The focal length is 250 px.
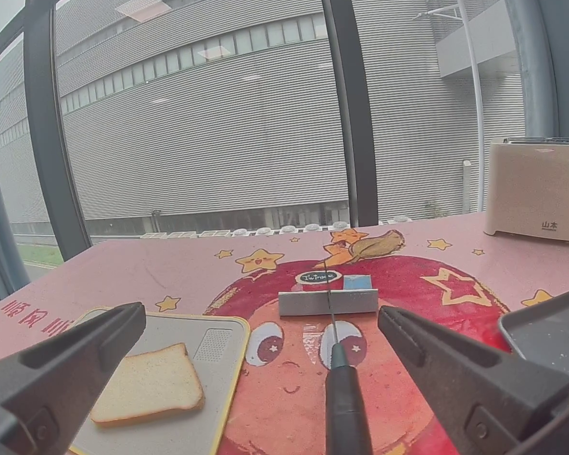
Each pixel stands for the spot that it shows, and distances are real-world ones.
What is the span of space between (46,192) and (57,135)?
1.013 ft

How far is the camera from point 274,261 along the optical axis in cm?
41.8

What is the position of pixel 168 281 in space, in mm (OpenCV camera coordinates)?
(-187, 92, 384)

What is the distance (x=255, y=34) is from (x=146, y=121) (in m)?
0.57

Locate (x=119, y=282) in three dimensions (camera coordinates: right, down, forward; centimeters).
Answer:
(-28.6, 10.5, 38.6)

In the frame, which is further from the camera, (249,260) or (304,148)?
(304,148)

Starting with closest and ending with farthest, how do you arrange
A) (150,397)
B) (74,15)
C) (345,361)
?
(345,361), (150,397), (74,15)

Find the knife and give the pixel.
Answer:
[347,413]

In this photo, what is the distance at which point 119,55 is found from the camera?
781mm

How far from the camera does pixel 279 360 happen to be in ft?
0.76

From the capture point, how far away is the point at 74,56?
2.597 ft

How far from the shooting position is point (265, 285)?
35.5cm

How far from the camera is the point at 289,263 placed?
0.40 metres

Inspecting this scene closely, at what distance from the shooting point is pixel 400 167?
0.79 m

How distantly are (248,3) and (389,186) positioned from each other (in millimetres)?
830

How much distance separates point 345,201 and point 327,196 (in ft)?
0.22

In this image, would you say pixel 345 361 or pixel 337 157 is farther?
pixel 337 157

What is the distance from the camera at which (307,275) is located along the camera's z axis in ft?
1.21
